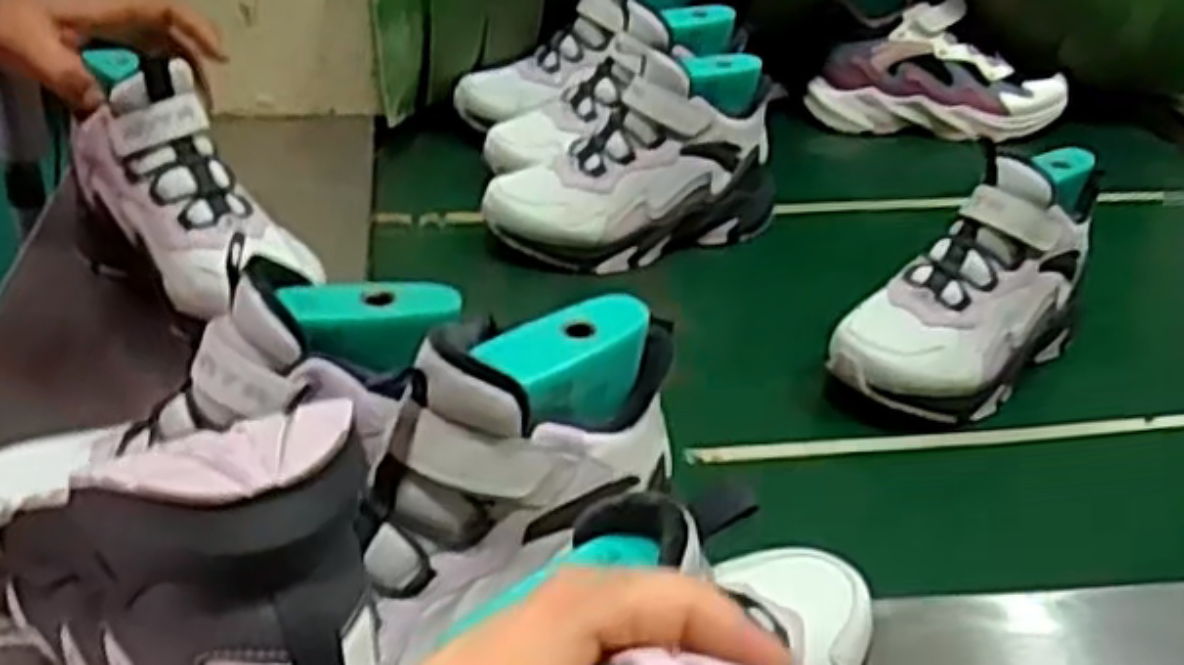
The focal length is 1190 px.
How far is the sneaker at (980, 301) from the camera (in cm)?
79.6
